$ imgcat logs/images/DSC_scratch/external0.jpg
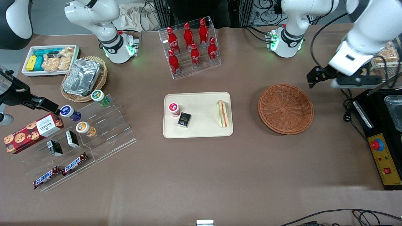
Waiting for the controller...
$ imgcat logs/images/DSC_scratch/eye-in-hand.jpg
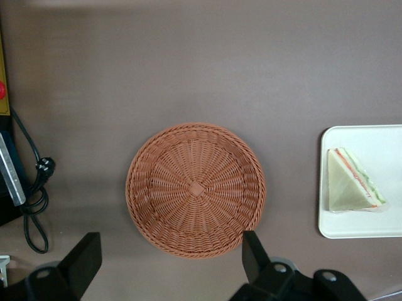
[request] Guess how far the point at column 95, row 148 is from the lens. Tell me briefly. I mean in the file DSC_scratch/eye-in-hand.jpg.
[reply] I'd estimate 55.5 centimeters.
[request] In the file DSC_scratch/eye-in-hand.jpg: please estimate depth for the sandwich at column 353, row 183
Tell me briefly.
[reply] Somewhere near 49.3 centimeters.
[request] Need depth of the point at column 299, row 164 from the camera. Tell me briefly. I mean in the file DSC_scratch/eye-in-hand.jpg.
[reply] 56.1 centimeters from the camera.
